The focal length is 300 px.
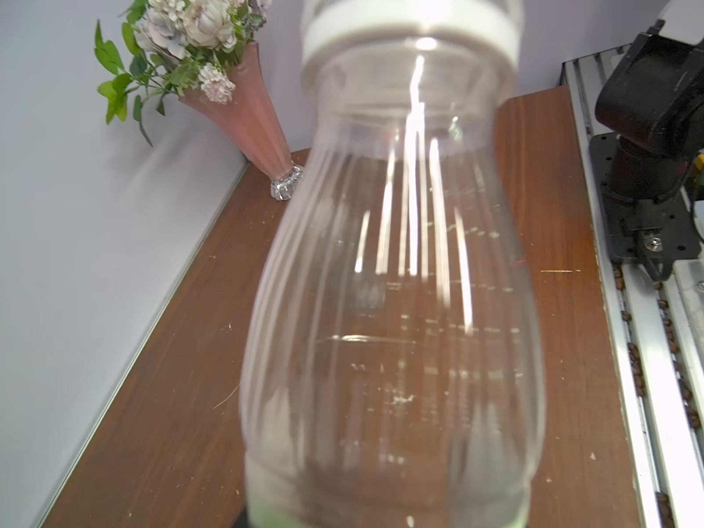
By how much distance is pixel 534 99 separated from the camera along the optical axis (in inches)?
20.56

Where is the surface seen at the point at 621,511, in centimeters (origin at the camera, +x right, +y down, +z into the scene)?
(21.1, 18.1, 21.2)

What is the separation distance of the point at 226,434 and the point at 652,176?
0.555 metres

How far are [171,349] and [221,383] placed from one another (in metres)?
0.153

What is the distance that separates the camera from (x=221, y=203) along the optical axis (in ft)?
2.421

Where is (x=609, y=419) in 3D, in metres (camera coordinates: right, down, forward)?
(0.228, 0.129, 0.246)

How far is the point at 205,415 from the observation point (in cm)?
40.8

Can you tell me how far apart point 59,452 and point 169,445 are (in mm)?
216

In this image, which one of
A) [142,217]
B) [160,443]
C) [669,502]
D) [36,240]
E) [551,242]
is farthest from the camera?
[142,217]

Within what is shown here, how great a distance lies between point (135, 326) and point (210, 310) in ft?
0.532

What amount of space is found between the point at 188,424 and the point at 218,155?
0.560 m

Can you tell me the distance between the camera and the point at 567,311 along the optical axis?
309mm

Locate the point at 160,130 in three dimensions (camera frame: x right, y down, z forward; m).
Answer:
(-0.376, -0.243, 0.615)

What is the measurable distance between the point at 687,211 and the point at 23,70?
84.8 cm

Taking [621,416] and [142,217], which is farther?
[142,217]

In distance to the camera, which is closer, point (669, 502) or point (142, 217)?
point (669, 502)

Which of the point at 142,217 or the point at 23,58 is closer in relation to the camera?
the point at 23,58

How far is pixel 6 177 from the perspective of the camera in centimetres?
42.8

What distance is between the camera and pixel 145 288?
1.900 ft

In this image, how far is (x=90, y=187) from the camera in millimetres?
510

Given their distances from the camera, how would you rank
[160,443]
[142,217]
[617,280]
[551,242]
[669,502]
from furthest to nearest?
[142,217]
[160,443]
[551,242]
[617,280]
[669,502]

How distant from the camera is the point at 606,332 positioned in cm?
28.5

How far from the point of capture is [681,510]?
0.202 m
